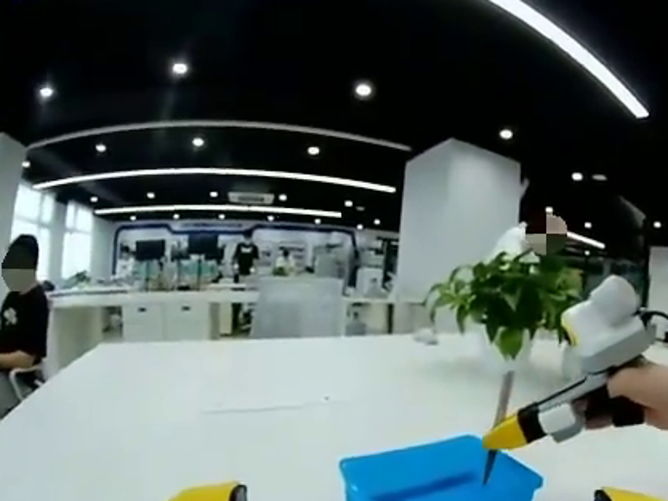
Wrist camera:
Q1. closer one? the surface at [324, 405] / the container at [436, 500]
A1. the container at [436, 500]

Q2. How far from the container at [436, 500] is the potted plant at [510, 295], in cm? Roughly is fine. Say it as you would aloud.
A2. fifty-one centimetres

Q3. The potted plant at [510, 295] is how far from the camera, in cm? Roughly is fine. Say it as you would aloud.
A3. sixty-five centimetres

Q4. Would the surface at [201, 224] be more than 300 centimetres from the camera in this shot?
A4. yes

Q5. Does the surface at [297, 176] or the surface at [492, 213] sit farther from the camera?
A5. the surface at [297, 176]

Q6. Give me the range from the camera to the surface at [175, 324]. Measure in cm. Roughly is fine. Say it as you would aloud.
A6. two hundred thirty-nine centimetres

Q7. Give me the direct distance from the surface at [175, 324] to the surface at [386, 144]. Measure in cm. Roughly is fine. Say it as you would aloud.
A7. three hundred three centimetres

